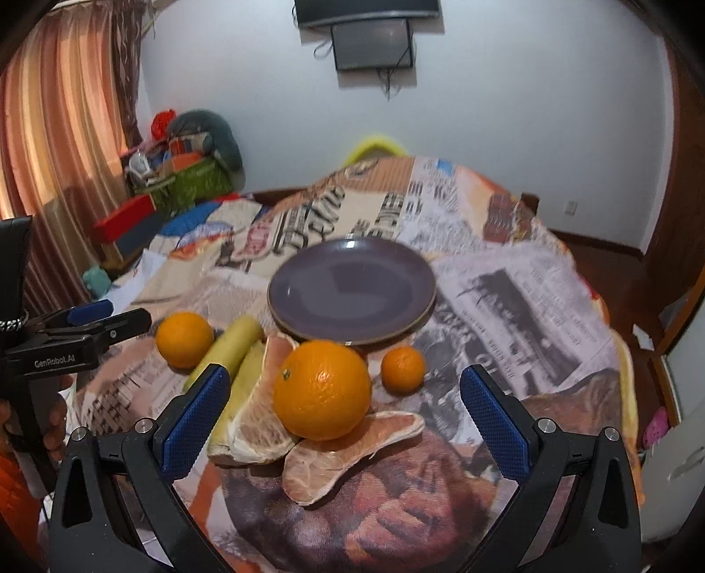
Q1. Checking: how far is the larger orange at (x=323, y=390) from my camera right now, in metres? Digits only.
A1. 0.143

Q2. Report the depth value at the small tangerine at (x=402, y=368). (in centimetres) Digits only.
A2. 20.3

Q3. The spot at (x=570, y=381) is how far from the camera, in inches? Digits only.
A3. 7.7

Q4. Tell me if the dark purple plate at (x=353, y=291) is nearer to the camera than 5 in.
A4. no

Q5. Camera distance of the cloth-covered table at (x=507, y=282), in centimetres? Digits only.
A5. 30.8

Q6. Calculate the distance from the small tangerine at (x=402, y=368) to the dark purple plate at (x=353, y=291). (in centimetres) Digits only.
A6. 13.7

